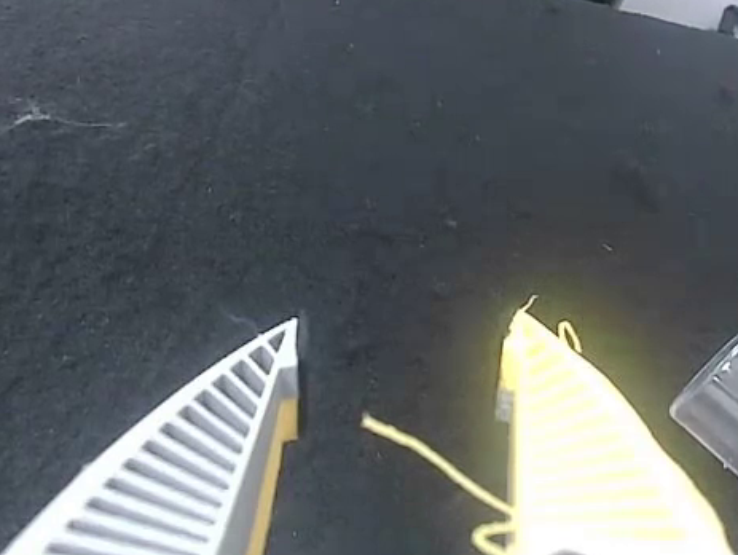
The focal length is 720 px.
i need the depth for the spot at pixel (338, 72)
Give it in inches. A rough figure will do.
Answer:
Around 13 inches
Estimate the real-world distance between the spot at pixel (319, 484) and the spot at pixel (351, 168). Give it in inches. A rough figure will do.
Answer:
Around 5 inches
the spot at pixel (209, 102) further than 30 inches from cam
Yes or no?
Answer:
No
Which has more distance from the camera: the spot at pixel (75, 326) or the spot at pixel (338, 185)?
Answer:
The spot at pixel (338, 185)
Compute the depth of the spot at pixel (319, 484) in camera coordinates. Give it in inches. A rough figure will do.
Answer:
Around 8 inches
